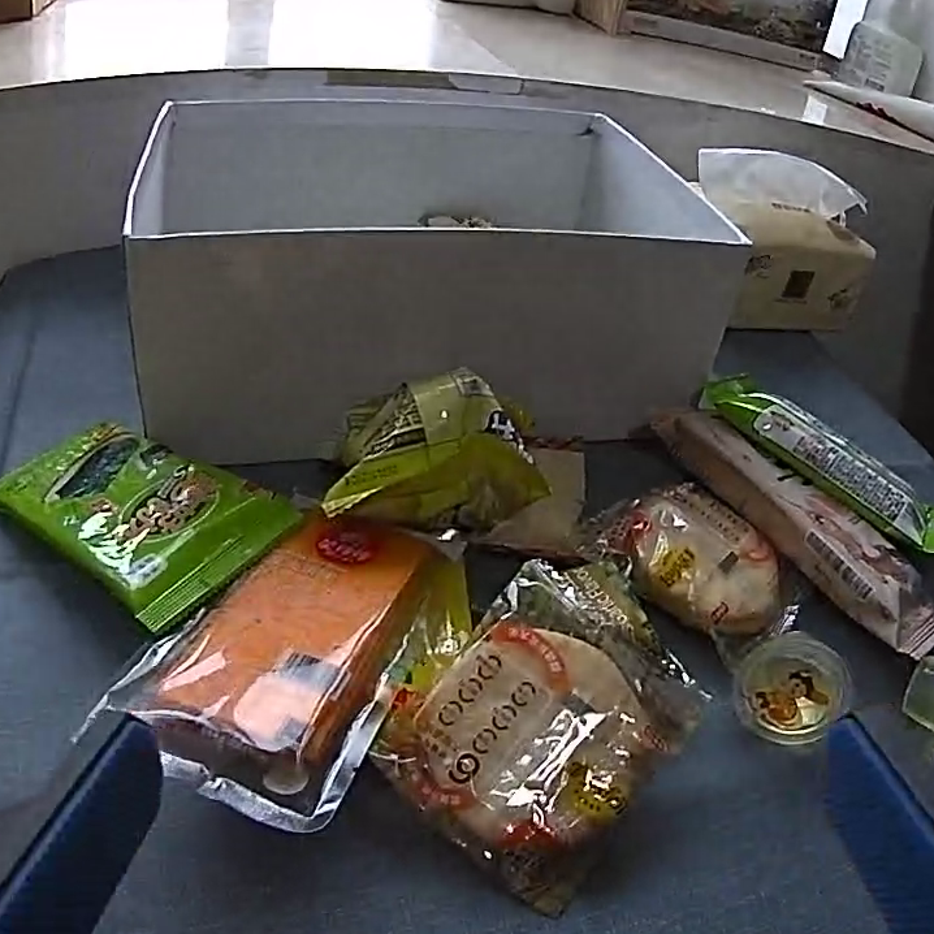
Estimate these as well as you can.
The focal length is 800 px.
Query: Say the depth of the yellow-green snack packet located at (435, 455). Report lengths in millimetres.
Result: It's roughly 305 mm from the lens.
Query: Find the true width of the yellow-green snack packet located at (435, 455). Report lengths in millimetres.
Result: The yellow-green snack packet located at (435, 455): about 59 mm.
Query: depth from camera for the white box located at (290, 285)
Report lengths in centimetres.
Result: The camera is 31.0 cm from the white box located at (290, 285).
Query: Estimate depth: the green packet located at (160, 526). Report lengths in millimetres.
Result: 287 mm or so.
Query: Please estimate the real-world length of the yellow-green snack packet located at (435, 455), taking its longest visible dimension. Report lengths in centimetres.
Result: Somewhere around 8.3 cm.
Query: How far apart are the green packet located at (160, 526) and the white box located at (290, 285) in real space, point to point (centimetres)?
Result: approx 10.9 cm
